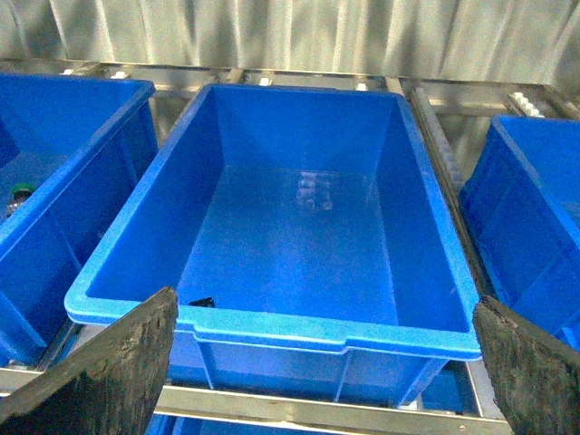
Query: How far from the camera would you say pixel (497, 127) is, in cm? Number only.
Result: 56.9
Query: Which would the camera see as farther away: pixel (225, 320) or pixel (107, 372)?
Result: pixel (225, 320)
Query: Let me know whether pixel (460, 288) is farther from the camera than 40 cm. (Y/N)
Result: N
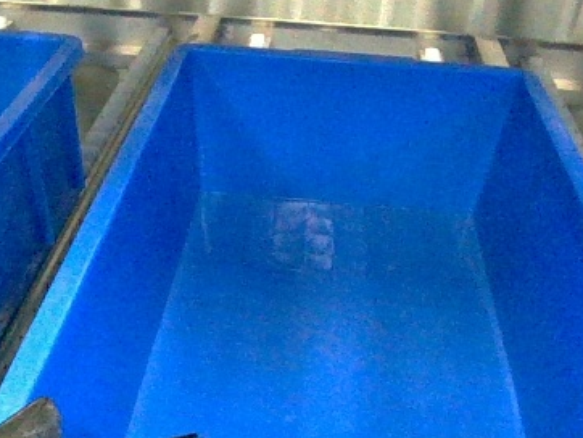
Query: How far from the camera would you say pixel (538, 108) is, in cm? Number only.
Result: 61.1
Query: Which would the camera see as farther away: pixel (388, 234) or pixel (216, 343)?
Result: pixel (388, 234)
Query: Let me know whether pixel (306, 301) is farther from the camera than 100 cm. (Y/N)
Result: N
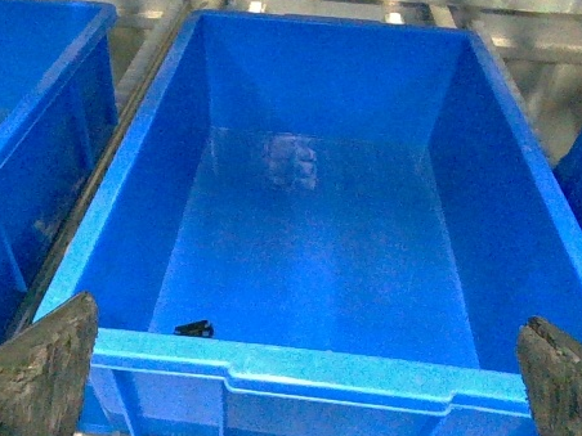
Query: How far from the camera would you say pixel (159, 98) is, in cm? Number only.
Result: 49.7
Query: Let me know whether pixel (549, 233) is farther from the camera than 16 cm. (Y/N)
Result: Y
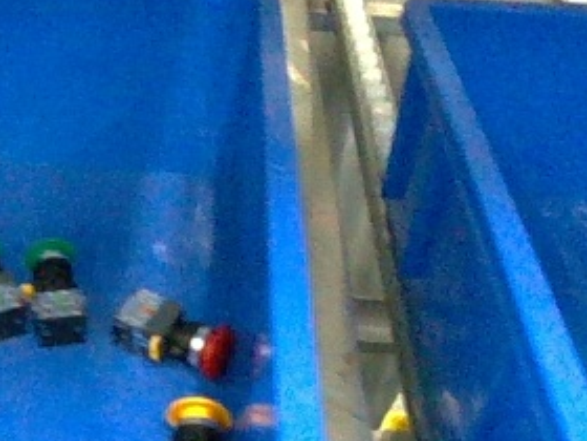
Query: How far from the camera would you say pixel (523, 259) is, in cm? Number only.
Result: 43.3
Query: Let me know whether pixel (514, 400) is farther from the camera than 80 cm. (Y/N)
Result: N
